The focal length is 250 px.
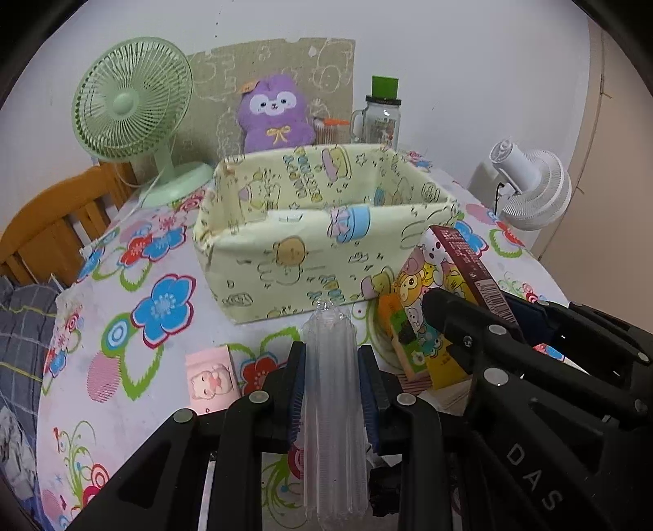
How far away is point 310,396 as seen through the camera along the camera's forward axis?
0.105 m

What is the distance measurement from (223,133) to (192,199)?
21.3 centimetres

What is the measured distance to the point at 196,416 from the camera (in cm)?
6.6

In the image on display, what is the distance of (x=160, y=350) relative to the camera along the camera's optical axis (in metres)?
0.188

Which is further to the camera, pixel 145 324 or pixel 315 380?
pixel 145 324

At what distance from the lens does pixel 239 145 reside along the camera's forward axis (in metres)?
0.494

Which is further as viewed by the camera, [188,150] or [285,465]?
[188,150]

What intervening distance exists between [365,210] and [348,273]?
0.052 metres

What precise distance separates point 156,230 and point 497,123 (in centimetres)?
94.7

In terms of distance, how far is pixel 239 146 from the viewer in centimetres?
49.6

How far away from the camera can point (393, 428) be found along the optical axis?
6.7 centimetres

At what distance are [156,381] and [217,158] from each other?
523 millimetres

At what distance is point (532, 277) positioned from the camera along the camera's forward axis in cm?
25.3

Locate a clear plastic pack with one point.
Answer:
[333, 409]

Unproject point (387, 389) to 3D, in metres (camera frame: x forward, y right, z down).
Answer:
(0.083, 0.021, 0.037)

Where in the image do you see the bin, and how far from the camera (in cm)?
[310, 245], 15.4 cm

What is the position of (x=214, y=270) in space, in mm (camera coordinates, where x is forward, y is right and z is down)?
(150, -74, -10)

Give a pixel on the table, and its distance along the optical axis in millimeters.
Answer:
[123, 368], 171 millimeters

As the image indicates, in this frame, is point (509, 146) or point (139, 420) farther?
point (509, 146)

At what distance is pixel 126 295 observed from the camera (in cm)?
22.9
